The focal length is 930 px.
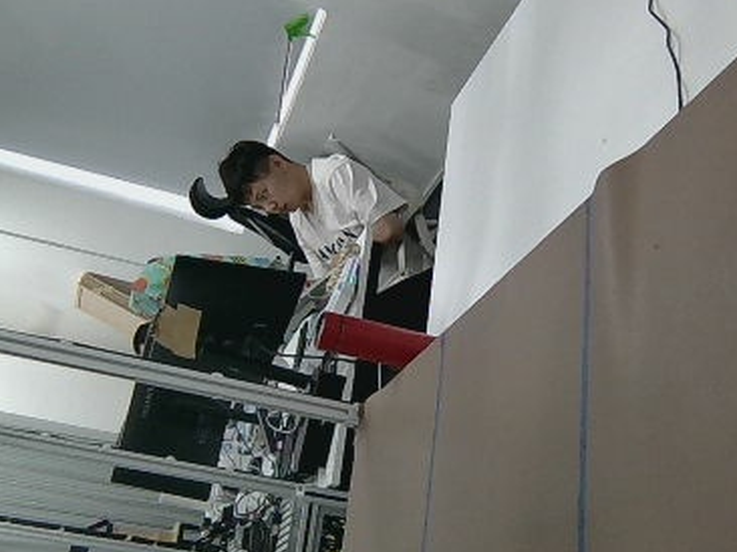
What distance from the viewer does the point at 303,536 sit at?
210.6 cm

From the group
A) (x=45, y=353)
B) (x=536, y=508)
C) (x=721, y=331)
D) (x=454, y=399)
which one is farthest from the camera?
(x=45, y=353)

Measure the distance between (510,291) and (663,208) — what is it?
0.321 meters

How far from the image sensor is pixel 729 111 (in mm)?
718

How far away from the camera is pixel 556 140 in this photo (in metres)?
1.331

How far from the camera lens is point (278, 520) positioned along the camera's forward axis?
2.229 metres

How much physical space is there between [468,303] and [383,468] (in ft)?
1.002

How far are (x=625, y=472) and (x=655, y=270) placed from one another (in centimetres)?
17.0

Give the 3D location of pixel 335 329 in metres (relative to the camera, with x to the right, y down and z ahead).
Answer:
(-0.052, 0.085, 1.484)

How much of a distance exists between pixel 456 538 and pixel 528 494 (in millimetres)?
185

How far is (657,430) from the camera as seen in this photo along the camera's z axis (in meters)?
0.708

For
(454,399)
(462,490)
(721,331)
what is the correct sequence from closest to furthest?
(721,331) < (462,490) < (454,399)

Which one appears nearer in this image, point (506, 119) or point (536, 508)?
point (536, 508)

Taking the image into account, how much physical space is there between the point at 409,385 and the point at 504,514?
1.454 ft

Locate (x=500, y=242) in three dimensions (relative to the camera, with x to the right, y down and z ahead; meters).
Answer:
(0.206, -0.052, 1.446)

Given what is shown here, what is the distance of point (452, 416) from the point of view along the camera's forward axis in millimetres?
1172

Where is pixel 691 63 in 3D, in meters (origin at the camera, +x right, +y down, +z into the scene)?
(0.357, -0.235, 1.013)

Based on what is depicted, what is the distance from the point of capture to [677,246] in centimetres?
74.6

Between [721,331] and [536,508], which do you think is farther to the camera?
[536,508]

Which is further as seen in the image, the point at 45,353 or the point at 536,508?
the point at 45,353

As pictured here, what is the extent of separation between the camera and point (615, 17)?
124.4cm

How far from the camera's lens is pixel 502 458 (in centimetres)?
98.5

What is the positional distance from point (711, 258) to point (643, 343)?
0.104 meters
